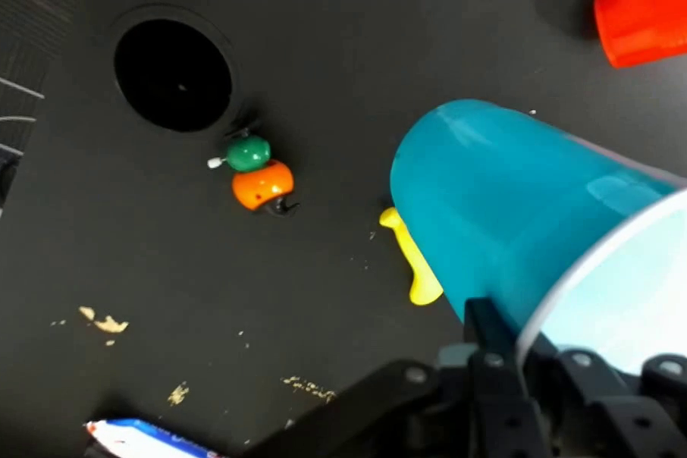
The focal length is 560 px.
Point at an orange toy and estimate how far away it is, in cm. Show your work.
Pixel: (262, 186)
Edge pixels: (239, 202), (293, 182)
Apparent span = sqrt((293 - 239)^2 + (202 - 182)^2) = 58 px
True span ≈ 4.2 cm
Depth = focal length * true span / apparent span = 560 * 4.2 / 58 = 40.6 cm
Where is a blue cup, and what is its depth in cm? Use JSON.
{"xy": [603, 245], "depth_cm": 13.0}
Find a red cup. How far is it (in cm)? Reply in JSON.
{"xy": [650, 29], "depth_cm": 32.1}
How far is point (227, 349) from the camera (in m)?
0.528
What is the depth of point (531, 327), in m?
0.136
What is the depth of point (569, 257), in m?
0.137
